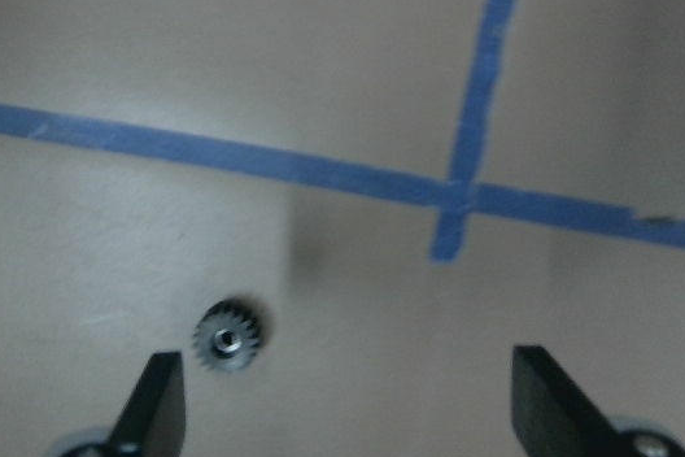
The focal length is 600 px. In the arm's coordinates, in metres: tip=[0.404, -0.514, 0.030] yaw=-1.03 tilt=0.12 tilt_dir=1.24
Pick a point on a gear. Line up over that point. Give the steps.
Gear: at (226, 338)
Spot straight below the gripper: (345, 321)
Offset right in the picture ≈ -0.039 m
Offset up in the picture ≈ -0.003 m
Picture right, in the arm's axes = (cos(yaw), sin(yaw)) = (cos(-1.03), sin(-1.03)) = (0.515, -0.857)
Picture up, in the arm's axes = (-sin(yaw), cos(yaw)) = (0.857, 0.515)
Move = offset right × picture right + offset up × picture up = -0.039 × (0.515, -0.857) + (-0.003) × (0.857, 0.515) = (-0.023, 0.032) m
New position = tip + move = (0.404, -0.514) + (-0.023, 0.032) = (0.381, -0.482) m
Distance to move = √((-0.023)² + 0.032²) = 0.039 m
Lined up to begin with (within 0.02 m)? 0.039 ≥ 0.02, so no
